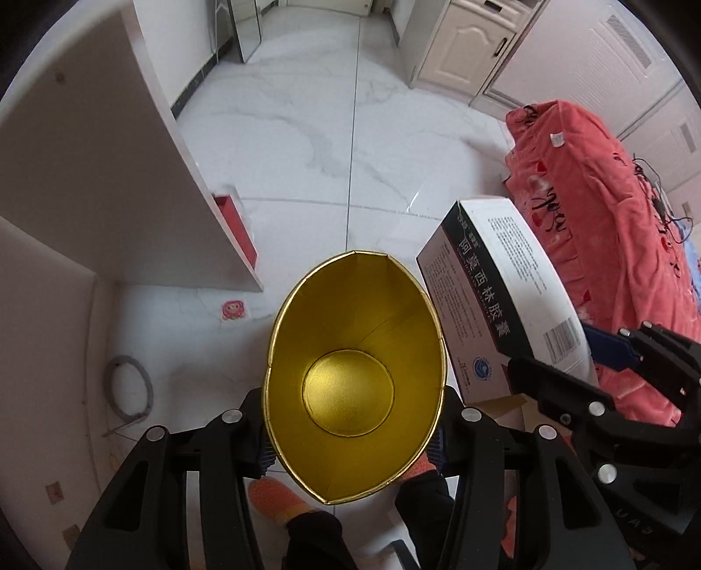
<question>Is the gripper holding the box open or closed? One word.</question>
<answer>Closed</answer>
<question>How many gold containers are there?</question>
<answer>Just one</answer>
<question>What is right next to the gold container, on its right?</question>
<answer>A medicine box</answer>
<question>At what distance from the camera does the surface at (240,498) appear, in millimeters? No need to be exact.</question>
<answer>48mm</answer>
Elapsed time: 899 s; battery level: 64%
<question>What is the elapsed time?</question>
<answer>The elapsed time is 899 s.</answer>
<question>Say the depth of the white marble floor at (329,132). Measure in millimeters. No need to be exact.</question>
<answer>854mm</answer>
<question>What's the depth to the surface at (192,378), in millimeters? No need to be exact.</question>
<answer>625mm</answer>
